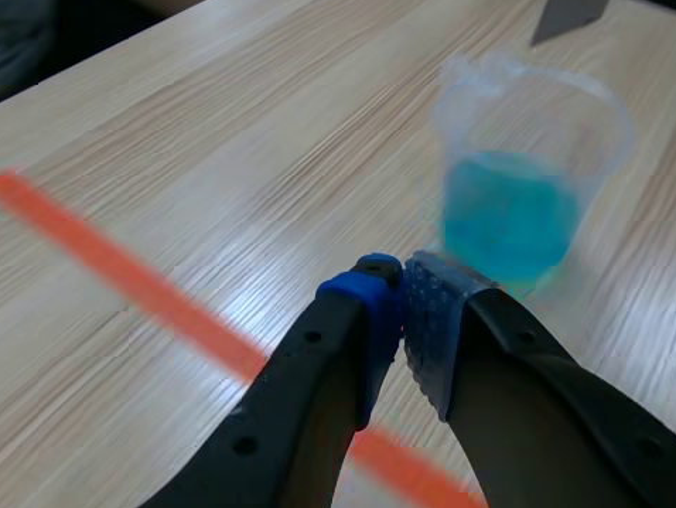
Distance from camera to pixel column 187, row 238: does it exceed 6in?
Yes.

Determine whether pixel column 290, row 368 is positioned farther from the camera than pixel column 538, row 152.
No.

what depth is pixel column 2, row 467 at
Give it in inches. Just the number.
9.4

Between pixel column 415, row 296 and pixel column 533, row 246, which is nearer the lens?
pixel column 415, row 296

Along the viewing direction, how far away is pixel column 465, row 252 (inches)? Just the number.
11.7

Tell me how far it is between pixel column 187, row 238 and pixel column 415, row 296. Give it in inches. Just the number.
9.2

How far do you reckon pixel column 290, row 368 is from pixel column 465, row 252 (inches)? Just the number.
9.2

